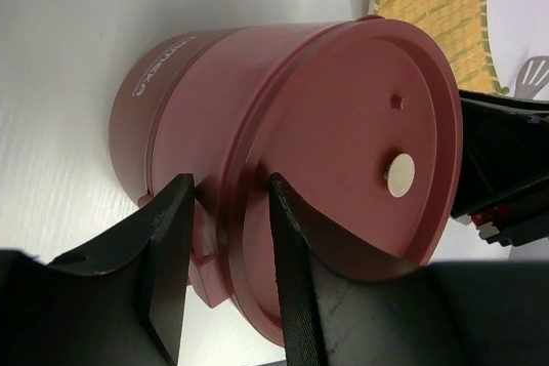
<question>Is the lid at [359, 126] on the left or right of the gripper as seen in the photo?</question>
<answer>right</answer>
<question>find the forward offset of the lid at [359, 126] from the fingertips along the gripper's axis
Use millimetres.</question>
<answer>about 33 millimetres</answer>
